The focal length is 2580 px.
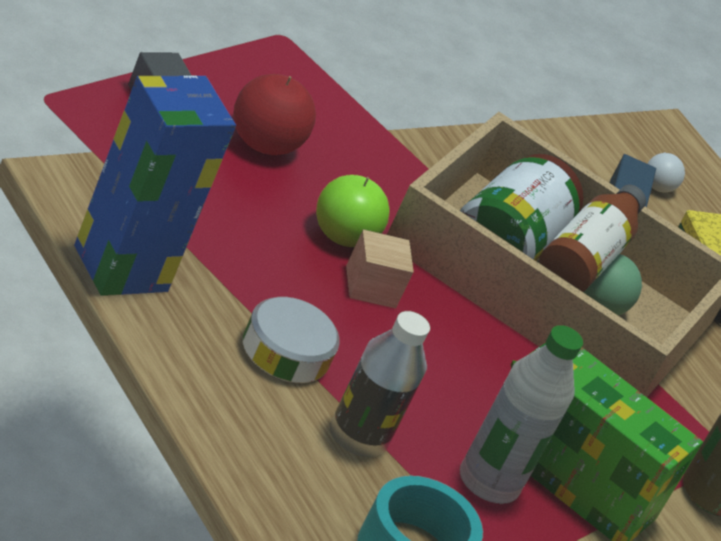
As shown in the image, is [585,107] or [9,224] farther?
[585,107]

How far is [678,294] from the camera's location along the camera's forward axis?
8.674 ft

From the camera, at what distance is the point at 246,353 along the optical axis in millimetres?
2351

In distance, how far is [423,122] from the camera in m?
3.923

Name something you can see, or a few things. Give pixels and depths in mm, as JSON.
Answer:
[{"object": "block", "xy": [379, 269], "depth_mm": 2451}, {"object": "jar", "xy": [528, 203], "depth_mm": 2533}]

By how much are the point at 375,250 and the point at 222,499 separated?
36.2 cm

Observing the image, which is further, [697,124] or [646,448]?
[697,124]

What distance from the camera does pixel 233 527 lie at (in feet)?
7.155

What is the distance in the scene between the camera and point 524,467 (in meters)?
2.298

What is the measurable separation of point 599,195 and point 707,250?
0.137 m

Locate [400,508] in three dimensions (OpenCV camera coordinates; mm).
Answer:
(35, 207, 2245)

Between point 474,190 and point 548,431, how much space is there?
463 millimetres

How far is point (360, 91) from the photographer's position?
3.925 meters

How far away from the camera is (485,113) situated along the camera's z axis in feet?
13.131

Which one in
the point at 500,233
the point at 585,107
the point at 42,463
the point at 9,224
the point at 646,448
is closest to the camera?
the point at 646,448

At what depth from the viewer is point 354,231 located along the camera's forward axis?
249.2cm

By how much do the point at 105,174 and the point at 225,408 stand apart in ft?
0.785

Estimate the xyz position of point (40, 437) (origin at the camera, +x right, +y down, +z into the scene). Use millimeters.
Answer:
(-387, 202, 3117)
